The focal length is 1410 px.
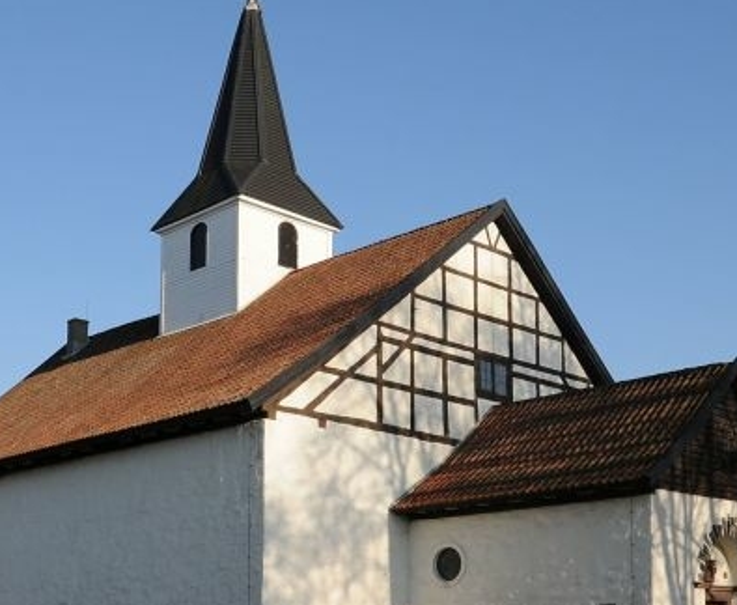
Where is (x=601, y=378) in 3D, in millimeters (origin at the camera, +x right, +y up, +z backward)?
(4979, -1618, -30469)

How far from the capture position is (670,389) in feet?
81.1

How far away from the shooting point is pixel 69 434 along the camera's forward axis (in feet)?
91.6

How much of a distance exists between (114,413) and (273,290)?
4.90 m

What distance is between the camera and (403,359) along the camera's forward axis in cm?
2633

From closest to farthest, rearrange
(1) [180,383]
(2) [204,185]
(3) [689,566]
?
(3) [689,566]
(1) [180,383]
(2) [204,185]

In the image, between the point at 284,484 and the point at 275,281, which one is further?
the point at 275,281

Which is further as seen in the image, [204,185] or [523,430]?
[204,185]

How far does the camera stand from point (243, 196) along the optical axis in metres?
30.6

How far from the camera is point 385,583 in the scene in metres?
25.5

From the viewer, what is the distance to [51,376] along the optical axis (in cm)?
3532

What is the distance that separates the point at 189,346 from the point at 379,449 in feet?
20.0

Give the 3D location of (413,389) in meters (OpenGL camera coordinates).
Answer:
(0.83, -1.62, -26.41)

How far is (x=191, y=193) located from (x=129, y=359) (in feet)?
13.3

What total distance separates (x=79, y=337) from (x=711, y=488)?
19485 millimetres

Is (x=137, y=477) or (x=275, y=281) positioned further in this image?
(x=275, y=281)

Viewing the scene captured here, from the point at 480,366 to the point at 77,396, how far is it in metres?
9.29

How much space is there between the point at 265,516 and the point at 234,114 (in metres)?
12.1

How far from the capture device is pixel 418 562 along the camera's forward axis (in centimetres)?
2584

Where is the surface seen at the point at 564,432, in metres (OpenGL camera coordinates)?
(3.46, -2.29, -25.15)

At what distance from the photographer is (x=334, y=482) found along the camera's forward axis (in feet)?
81.5

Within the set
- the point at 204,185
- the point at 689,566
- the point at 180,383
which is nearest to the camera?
the point at 689,566

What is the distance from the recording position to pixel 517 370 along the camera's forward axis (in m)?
28.6
